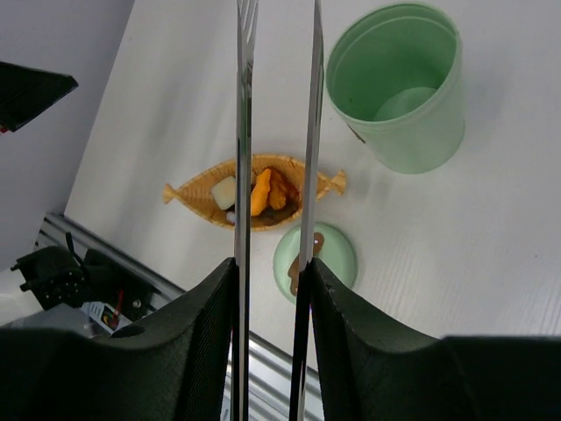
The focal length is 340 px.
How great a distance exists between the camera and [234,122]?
53.8 centimetres

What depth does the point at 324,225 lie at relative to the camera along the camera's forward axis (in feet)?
1.382

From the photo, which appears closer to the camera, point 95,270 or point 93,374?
point 93,374

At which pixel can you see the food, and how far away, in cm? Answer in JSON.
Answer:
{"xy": [262, 188], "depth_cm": 44.0}

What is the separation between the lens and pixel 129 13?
771 millimetres

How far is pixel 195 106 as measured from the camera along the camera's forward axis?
58.4 centimetres

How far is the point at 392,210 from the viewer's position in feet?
1.317

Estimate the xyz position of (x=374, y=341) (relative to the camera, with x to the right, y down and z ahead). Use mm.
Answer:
(18, 24, 64)

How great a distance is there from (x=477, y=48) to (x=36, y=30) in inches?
30.44

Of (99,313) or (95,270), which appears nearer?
(95,270)

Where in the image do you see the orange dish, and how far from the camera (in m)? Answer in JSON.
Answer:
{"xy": [202, 188], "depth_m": 0.514}

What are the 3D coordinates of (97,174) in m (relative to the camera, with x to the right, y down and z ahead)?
(-0.374, -0.080, 0.699)

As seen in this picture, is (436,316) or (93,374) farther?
(436,316)

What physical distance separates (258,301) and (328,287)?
1.253 feet

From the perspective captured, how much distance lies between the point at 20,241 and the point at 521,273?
3.091 ft

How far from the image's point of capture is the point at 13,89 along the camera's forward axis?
0.331 metres

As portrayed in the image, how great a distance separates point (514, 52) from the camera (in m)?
0.361

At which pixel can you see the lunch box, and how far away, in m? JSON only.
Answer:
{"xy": [412, 132], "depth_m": 0.277}

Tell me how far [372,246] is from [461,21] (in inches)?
10.98

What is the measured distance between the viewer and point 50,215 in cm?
77.9
